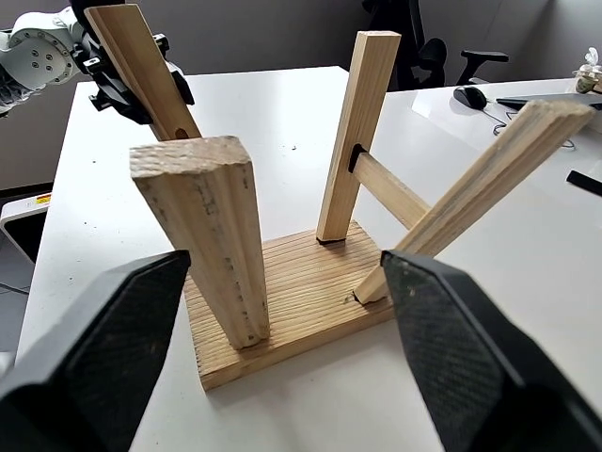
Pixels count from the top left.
**Depth reading at pixel (246, 427)?
(1) 233 mm
(2) 397 mm
(3) 137 mm
(4) 81 mm**
(1)

**When you look at this picture and think about how far things are from the camera, which would you say is nearer, pixel (110, 371) or pixel (102, 241)?
(1) pixel (110, 371)
(2) pixel (102, 241)**
(1)

**Distance from camera to pixel (455, 274): does it exceed 40 mm?
(1) No
(2) Yes**
(2)

**Assess if pixel (249, 317) is at a larger distance from the camera than pixel (398, 298).
(1) No
(2) Yes**
(2)

